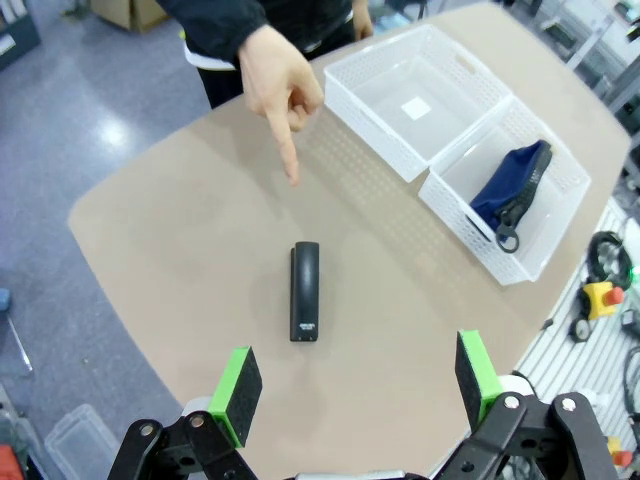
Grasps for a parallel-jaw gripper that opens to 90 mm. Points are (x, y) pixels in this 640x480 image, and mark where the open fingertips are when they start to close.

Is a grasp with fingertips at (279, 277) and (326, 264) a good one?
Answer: Yes

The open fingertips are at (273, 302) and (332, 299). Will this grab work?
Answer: Yes

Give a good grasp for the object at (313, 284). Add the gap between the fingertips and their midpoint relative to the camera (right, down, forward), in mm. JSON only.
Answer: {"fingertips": [[282, 294], [324, 295]], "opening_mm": 50, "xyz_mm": [-20, 59, 428]}

